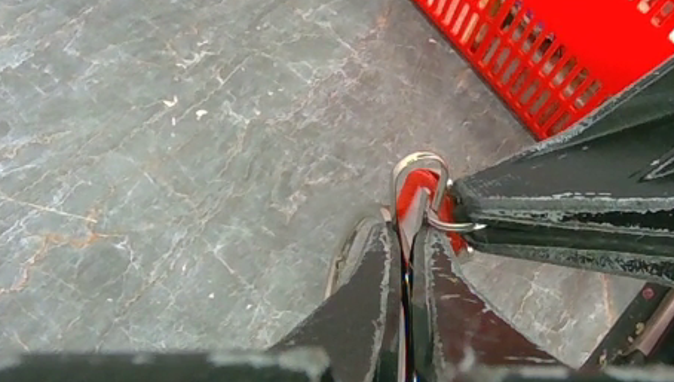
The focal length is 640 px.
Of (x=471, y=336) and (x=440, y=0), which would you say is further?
(x=440, y=0)

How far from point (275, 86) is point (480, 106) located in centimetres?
20.9

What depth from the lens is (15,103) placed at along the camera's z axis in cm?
48.5

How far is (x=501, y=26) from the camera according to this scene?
0.591m

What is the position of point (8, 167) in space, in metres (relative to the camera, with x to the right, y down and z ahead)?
(-0.218, -0.017, 0.459)

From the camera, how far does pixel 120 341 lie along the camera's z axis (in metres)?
0.421

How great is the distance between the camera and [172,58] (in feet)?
1.801

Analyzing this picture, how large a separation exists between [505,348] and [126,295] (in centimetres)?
39.3

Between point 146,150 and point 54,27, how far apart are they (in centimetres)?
13.3

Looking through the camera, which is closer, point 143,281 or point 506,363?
point 506,363

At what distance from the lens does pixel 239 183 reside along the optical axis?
50.5 centimetres

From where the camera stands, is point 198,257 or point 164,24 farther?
point 164,24

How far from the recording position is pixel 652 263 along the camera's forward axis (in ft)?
0.385

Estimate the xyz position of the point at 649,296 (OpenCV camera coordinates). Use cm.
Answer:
(29.3, 10.0, 57.4)

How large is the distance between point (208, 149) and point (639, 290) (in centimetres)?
40.2

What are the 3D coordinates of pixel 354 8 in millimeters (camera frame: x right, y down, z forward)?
(19, -188, 654)

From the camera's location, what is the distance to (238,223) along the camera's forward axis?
0.487 meters

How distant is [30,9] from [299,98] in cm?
22.1

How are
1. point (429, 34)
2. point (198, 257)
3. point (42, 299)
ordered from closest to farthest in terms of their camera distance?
point (42, 299)
point (198, 257)
point (429, 34)

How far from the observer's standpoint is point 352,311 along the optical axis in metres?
0.094

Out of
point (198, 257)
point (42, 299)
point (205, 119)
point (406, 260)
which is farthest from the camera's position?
point (205, 119)

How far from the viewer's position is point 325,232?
504 millimetres

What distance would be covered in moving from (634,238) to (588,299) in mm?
468
